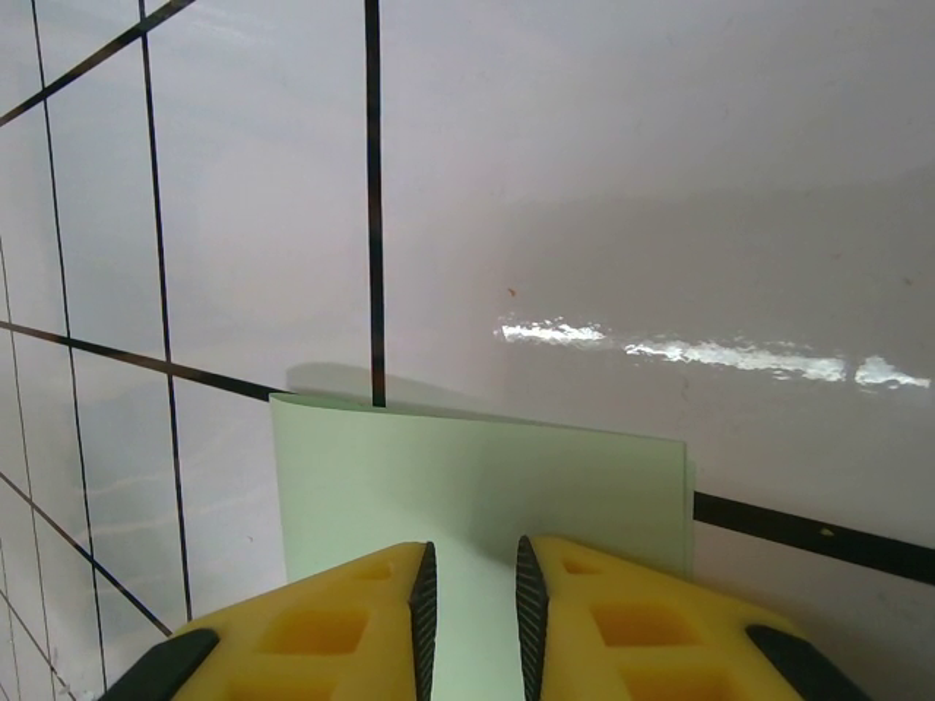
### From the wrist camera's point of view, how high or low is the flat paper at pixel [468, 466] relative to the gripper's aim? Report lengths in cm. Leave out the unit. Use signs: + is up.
0.9

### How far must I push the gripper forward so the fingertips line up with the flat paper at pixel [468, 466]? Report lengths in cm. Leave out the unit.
1.5

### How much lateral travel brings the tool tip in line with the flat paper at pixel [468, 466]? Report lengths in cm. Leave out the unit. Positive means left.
0.2

